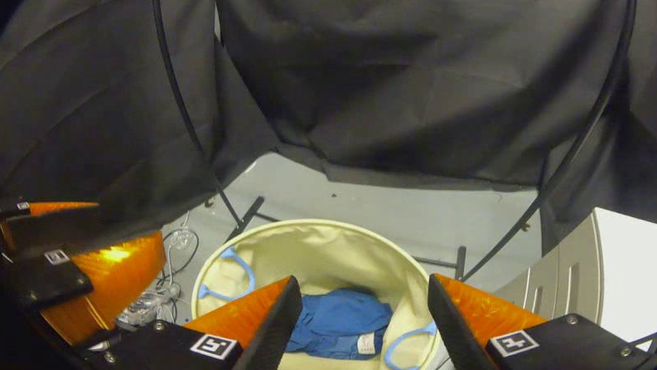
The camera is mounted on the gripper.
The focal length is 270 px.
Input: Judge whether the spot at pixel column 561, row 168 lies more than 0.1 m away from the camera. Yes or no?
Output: yes
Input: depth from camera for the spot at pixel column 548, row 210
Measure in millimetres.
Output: About 908 mm from the camera.
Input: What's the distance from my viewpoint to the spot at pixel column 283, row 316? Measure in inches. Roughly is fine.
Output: Approximately 5 in.
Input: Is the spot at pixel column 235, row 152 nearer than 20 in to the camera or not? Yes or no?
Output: no
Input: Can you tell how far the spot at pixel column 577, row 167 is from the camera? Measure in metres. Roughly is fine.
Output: 0.72 m, roughly.
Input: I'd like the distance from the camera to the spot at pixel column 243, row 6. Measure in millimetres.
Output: Depth: 753 mm.
